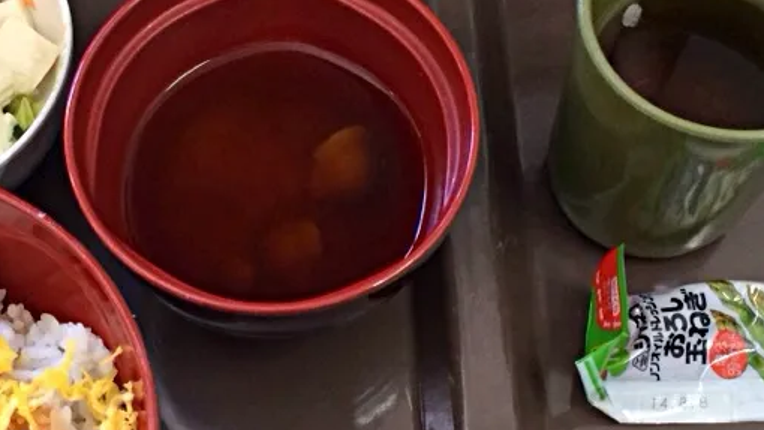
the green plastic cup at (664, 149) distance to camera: 14.3 inches.
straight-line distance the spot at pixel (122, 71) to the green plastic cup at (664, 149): 5.9 inches.
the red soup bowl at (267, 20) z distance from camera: 16.4 inches.
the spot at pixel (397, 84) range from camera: 16.2 inches.
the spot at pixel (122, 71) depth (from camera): 15.7 inches.
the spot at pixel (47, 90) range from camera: 16.6 inches.
